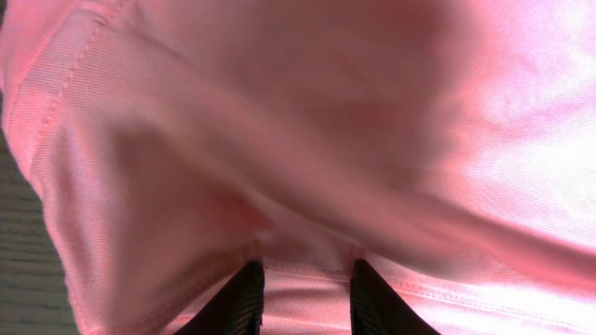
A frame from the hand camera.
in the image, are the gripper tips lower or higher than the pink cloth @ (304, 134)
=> lower
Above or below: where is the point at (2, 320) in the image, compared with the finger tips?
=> below
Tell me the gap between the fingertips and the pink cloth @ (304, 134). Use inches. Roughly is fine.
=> 2 inches
